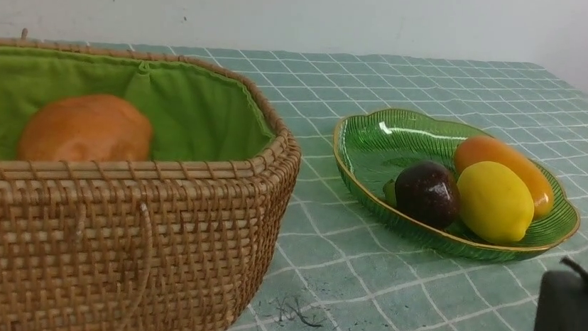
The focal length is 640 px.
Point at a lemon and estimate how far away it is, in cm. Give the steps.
Pixel: (496, 200)
Endpoints: (461, 206), (532, 198)
Apparent span = √((532 - 461)² + (206 - 198)²) = 71 px
Actual span ≈ 6.1 cm
Depth = focal length × actual span / apparent span = 640 × 6.1 / 71 = 55.0 cm
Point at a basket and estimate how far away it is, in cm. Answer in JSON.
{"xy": [57, 262], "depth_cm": 32.5}
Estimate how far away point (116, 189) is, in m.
0.324
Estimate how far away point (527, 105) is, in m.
0.970
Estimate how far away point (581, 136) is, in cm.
91.1
